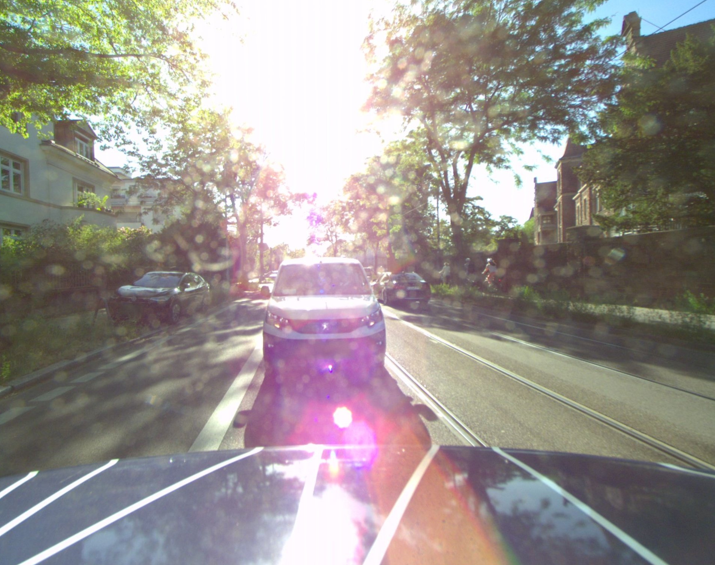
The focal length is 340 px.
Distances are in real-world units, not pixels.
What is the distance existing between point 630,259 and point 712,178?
7212 mm

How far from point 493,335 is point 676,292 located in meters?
5.92

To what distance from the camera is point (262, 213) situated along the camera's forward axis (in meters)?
38.6

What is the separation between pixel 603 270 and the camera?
42.5 ft

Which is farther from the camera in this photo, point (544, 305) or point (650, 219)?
point (650, 219)

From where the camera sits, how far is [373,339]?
4.62 metres

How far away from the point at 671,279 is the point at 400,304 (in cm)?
768

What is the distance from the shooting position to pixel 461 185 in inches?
584

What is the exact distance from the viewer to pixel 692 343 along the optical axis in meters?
7.14

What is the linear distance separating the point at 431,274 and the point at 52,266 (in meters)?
24.7

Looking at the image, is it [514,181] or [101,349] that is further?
[514,181]

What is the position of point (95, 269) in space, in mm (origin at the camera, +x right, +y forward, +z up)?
(-10348, 12345, 493)

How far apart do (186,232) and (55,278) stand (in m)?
13.4

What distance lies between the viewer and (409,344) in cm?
773

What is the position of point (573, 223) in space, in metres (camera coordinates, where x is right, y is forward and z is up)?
(34.00, 59.12, 9.58)

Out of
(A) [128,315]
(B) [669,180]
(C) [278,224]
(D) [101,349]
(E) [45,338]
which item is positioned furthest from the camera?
(C) [278,224]

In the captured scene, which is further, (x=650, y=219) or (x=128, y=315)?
(x=650, y=219)

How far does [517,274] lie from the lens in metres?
17.7

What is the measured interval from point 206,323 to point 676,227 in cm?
2374

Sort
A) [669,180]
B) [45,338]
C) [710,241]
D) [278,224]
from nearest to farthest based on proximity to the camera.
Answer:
[45,338], [710,241], [669,180], [278,224]

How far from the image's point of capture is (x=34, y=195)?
14.9 metres

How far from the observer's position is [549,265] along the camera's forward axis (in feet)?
50.9

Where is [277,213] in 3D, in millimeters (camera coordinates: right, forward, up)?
(-9249, 37567, 7764)
